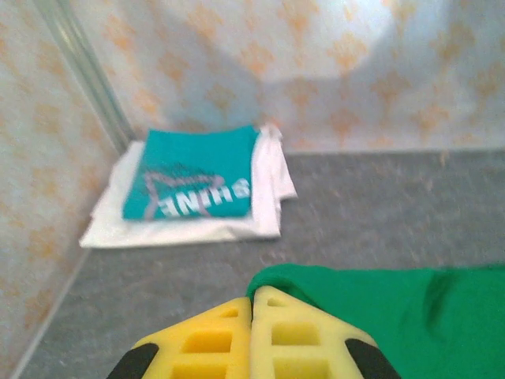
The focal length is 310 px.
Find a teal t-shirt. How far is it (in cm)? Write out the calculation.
Pixel: (192, 175)
Endpoints: (136, 174), (250, 171)
Span in the image = √((250 - 136)² + (174 - 171)²) = 114 px
Physical span ≈ 19.2 cm
Depth = focal length · physical span / span in the image = 310 · 19.2 / 114 = 52.2 cm
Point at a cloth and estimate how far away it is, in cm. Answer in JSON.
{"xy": [109, 230], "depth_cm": 47.7}
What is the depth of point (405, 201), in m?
0.452
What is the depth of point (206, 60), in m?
0.509
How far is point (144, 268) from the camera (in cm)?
43.8
